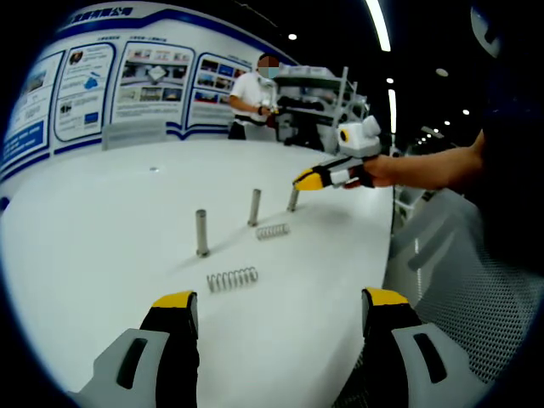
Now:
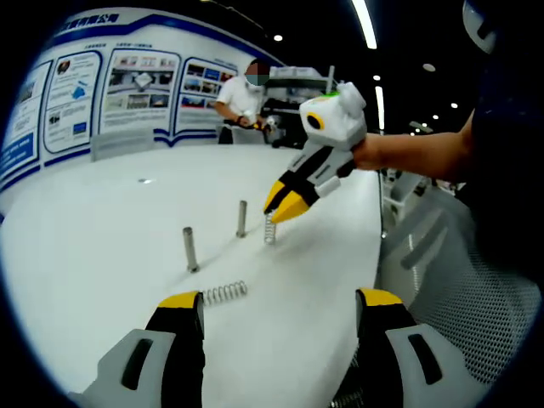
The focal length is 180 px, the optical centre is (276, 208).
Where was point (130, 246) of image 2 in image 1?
[139, 229]
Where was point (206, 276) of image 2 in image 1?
[215, 261]
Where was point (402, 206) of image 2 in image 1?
[411, 209]
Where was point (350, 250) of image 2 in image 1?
[360, 245]
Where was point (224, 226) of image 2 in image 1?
[236, 215]
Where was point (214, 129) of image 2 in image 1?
[226, 125]
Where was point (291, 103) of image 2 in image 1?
[304, 102]
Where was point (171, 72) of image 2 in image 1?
[185, 67]
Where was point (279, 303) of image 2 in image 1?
[289, 291]
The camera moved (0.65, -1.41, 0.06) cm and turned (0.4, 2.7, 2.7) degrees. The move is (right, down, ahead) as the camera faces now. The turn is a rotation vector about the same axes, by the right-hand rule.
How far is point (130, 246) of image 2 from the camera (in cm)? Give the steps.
Same point in image 1: (139, 229)
Lens distortion: too large to triangulate
Depth ≈ 19.7 cm
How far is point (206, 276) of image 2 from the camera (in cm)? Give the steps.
Same point in image 1: (215, 261)
Lens distortion: too large to triangulate
Depth ≈ 19.4 cm
